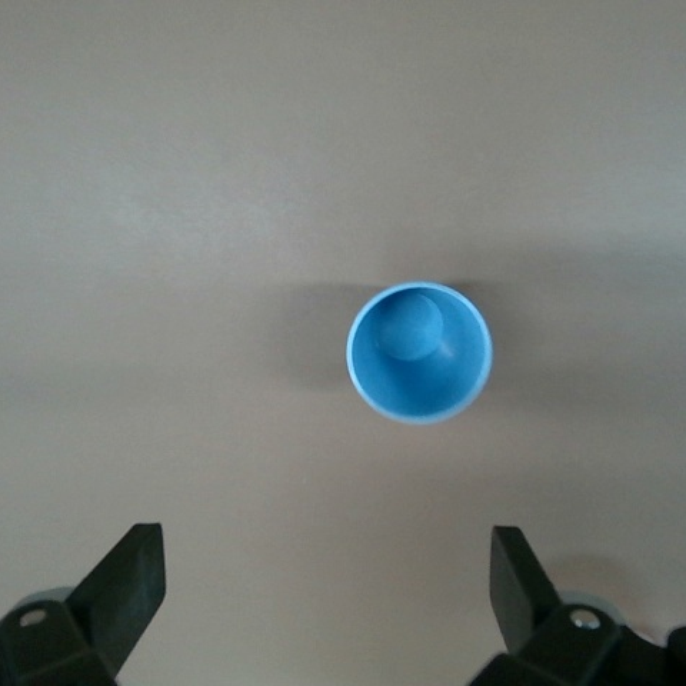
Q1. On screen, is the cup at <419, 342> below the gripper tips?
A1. no

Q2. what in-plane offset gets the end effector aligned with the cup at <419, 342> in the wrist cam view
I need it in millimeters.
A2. right: 53; up: 45

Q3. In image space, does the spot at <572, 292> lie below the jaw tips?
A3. no

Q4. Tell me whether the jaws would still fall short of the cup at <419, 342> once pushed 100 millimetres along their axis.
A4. yes

